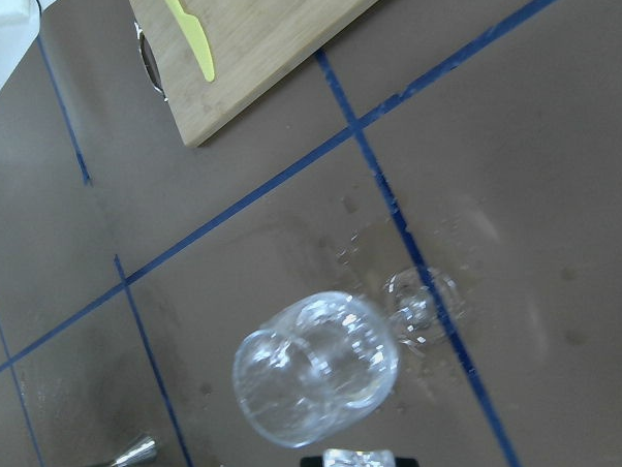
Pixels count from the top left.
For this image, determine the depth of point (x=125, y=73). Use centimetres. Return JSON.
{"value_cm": 60.5}

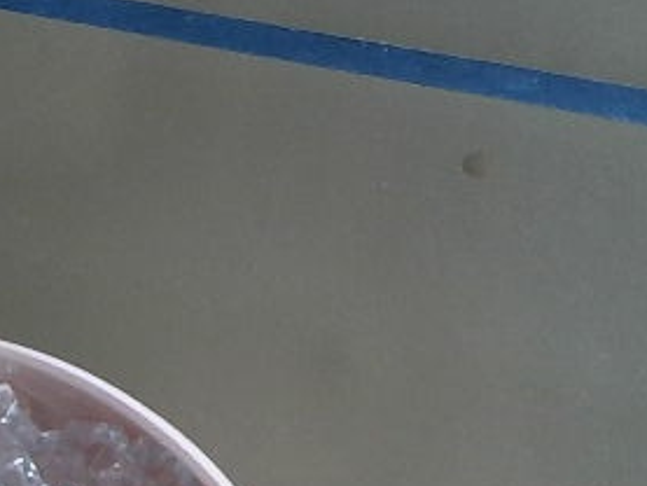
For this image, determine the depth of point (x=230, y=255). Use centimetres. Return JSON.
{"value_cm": 32.5}

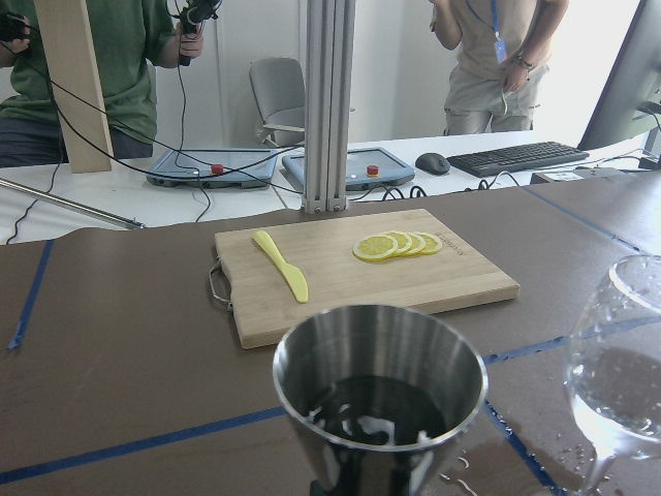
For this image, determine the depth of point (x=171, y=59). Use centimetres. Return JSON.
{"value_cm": 148.6}

